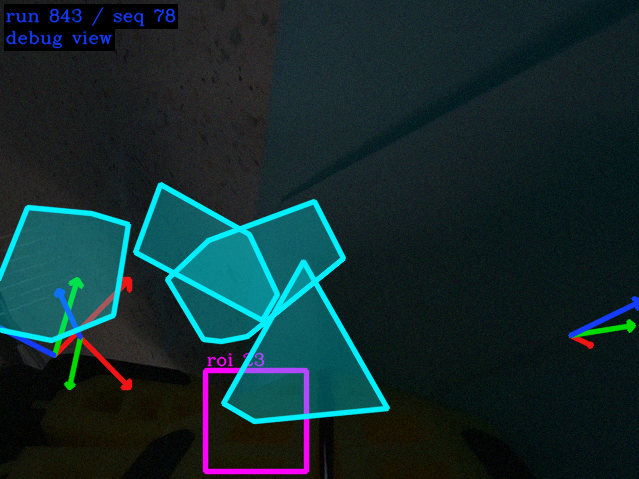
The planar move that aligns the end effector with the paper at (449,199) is 18 mm right and 52 mm up.
